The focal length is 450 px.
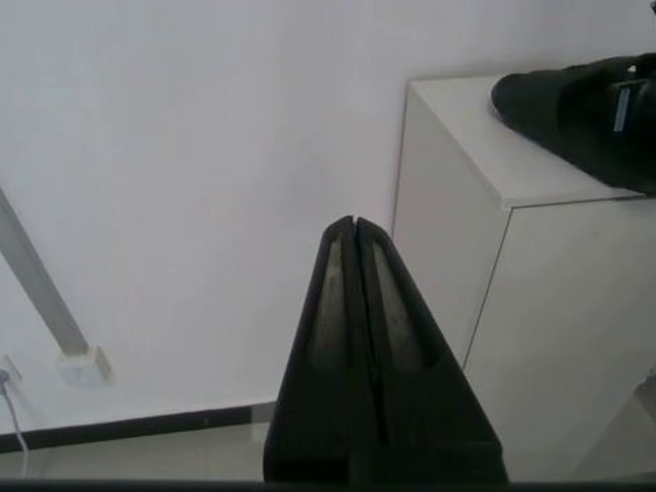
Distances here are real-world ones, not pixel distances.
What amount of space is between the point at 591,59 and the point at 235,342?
65.1 centimetres

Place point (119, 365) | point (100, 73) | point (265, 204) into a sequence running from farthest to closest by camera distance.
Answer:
1. point (119, 365)
2. point (265, 204)
3. point (100, 73)

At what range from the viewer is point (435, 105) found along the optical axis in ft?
1.484

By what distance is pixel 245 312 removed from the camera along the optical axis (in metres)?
0.723

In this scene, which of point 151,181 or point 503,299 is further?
point 151,181

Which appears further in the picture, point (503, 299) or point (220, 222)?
point (220, 222)

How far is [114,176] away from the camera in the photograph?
0.545 metres

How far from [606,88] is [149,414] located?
0.889 m

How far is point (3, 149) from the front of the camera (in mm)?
506

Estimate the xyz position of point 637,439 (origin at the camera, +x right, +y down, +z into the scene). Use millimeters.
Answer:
(534, 335, 779)

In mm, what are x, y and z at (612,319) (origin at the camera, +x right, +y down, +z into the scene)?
(263, 68, 419)

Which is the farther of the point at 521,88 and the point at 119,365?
the point at 119,365

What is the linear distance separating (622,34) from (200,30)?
479 mm

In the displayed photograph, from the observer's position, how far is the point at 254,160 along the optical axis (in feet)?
1.832

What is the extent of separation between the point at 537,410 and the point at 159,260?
52.3 cm

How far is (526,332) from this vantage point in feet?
1.330

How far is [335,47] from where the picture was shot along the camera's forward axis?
49.0cm

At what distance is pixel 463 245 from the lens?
398mm

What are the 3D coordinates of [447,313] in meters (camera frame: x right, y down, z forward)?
(0.119, 0.068, 0.453)

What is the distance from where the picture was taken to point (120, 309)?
26.83 inches

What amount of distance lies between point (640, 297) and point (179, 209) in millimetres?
516

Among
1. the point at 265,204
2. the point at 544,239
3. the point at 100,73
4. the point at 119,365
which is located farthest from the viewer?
the point at 119,365

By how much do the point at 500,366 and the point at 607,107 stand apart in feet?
0.805
